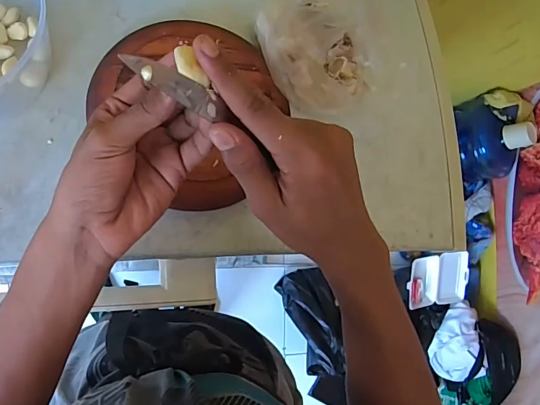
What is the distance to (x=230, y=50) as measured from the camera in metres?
0.417

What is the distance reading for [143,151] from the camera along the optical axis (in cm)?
27.7

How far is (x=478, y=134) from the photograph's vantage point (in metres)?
1.437

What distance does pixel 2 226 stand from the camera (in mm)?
352

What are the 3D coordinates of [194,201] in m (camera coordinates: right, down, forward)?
(-0.071, -0.001, 0.413)

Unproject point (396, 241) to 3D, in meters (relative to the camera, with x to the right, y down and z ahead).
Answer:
(0.146, 0.039, 0.493)

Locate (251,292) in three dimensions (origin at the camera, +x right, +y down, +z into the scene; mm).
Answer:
(-52, 265, 1297)

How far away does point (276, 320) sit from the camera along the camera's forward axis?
1.361 meters

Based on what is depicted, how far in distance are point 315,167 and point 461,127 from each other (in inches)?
54.74

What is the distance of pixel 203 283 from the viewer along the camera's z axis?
1.422 feet

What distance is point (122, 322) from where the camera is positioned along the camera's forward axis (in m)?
0.428

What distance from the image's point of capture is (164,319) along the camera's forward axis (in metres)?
0.470

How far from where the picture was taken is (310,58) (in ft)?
1.483
